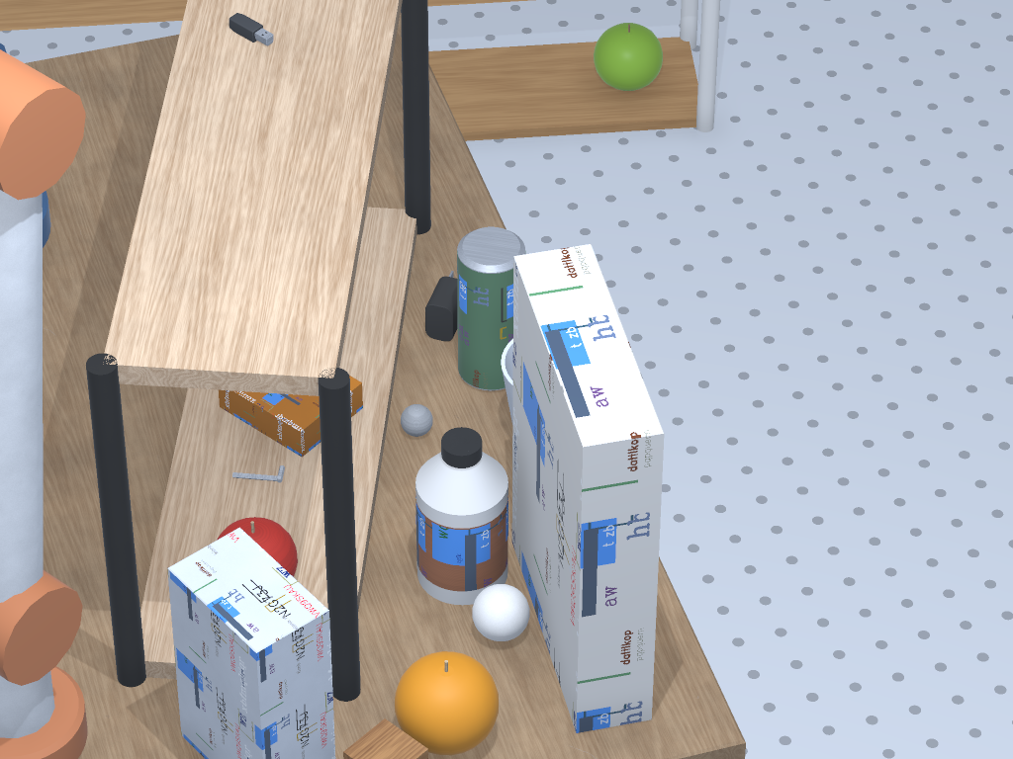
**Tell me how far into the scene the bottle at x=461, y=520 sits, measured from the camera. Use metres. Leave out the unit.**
2.81

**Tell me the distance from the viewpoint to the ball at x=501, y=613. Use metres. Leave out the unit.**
2.82

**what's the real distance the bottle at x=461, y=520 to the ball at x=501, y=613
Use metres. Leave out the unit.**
0.07

